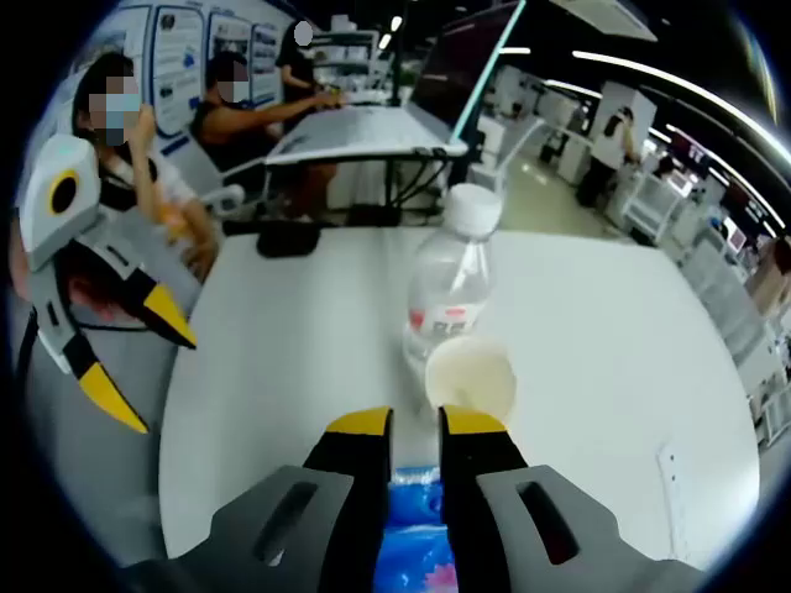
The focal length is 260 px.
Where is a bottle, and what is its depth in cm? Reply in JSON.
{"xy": [451, 277], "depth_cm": 16.1}
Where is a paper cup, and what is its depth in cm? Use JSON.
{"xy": [467, 370], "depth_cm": 18.2}
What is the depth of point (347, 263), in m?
0.347
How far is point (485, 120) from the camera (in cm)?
147.3
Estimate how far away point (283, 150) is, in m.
0.286
